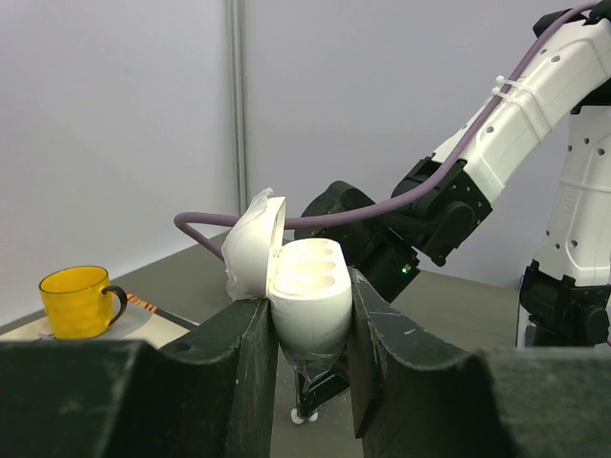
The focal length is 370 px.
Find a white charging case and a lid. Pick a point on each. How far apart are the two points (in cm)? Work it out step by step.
White charging case: pixel (302, 276), depth ≈ 11.2 cm
Lid: pixel (253, 243), depth ≈ 10.6 cm
Offset across the image ≈ 1.7 cm
Depth offset = 11.2 - 10.6 = 0.6 cm
Distance = √(offset across the image² + depth offset²) = √(1.7² + 0.6²) = 1.8 cm
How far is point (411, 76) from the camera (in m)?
0.76
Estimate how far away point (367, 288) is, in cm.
11.9
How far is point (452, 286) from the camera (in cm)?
73.0
